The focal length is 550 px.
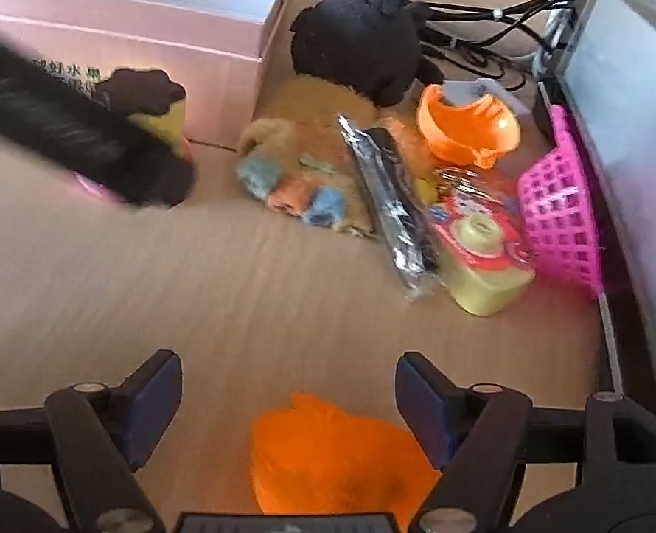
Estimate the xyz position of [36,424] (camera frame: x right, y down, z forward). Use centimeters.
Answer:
(-4.8, 2.7, 8.0)

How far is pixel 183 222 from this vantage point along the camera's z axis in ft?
0.73

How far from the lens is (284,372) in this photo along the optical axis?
18.5cm

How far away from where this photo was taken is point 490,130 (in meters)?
0.28

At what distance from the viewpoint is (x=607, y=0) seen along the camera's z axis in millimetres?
324

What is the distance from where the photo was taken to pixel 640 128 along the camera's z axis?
25.1cm

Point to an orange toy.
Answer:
(338, 461)

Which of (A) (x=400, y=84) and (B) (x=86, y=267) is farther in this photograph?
(A) (x=400, y=84)

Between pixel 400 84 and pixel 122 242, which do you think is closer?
pixel 122 242

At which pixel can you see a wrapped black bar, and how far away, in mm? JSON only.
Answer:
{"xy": [393, 206], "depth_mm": 227}

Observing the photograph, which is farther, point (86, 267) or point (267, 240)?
point (267, 240)

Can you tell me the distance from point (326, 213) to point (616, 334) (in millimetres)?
135

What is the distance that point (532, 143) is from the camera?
36.3cm

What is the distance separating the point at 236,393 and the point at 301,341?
0.03 m

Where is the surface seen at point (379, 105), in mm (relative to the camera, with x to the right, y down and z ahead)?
(29, -87, 291)

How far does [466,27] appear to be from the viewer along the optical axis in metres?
0.44

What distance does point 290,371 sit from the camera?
0.19 metres

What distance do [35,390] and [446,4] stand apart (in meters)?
0.42

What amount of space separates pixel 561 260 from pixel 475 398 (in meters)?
0.16

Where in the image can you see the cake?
[139, 96]
